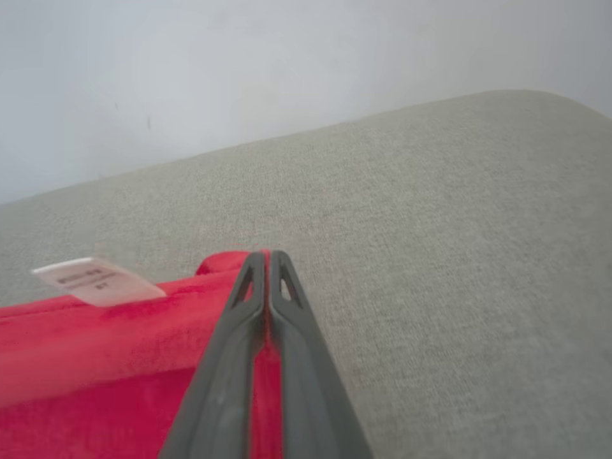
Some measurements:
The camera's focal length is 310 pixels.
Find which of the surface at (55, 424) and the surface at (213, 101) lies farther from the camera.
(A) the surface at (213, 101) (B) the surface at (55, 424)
(A) the surface at (213, 101)
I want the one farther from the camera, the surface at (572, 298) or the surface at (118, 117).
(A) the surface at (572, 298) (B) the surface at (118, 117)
(B) the surface at (118, 117)
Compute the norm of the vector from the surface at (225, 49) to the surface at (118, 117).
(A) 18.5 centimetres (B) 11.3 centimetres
(A) 18.5 centimetres
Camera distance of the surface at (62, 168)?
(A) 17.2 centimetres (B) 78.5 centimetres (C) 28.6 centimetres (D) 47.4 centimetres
(D) 47.4 centimetres
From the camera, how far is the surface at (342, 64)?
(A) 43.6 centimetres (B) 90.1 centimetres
(A) 43.6 centimetres
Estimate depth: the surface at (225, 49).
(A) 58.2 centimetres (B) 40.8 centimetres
(B) 40.8 centimetres
